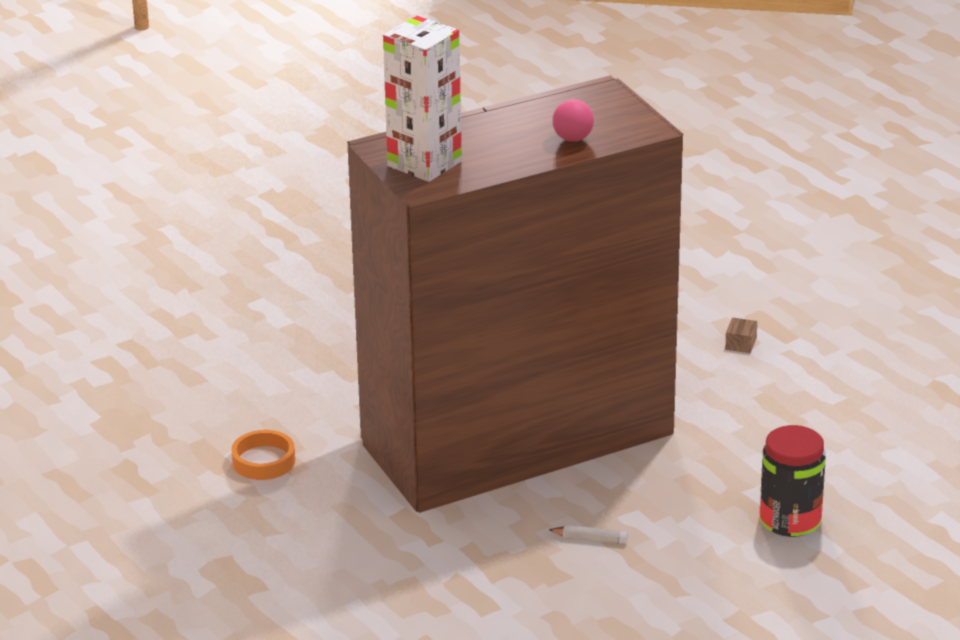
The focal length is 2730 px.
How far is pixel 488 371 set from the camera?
12.407ft

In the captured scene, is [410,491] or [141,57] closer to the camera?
[410,491]

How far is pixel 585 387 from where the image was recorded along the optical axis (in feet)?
12.727

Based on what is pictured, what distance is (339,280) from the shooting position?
14.350 ft

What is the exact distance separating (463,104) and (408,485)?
3.888ft

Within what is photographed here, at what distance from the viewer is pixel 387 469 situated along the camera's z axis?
391.9 cm

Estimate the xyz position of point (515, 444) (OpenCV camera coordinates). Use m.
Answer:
(0.050, 0.176, 3.872)

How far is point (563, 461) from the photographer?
3.930 m

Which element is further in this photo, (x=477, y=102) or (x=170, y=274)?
(x=477, y=102)

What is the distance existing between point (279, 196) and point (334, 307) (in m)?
0.365

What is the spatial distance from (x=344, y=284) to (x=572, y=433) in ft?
2.007

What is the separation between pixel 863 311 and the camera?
14.030 ft

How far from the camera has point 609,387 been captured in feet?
12.796

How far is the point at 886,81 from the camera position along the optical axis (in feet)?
16.127

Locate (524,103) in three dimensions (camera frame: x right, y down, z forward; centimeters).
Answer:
(6.2, -30.2, 381.6)

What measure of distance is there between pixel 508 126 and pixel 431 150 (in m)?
0.184

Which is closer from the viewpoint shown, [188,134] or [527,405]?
[527,405]
